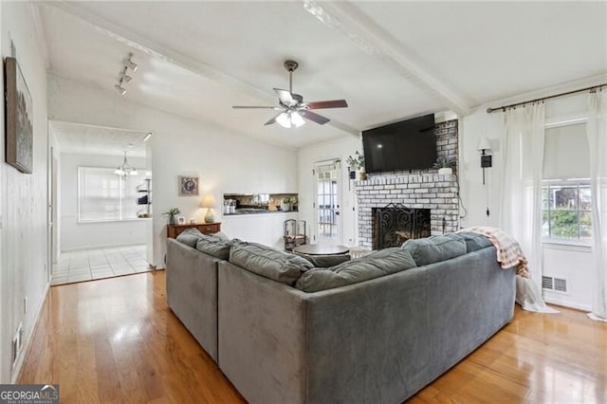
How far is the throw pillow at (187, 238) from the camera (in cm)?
299.2
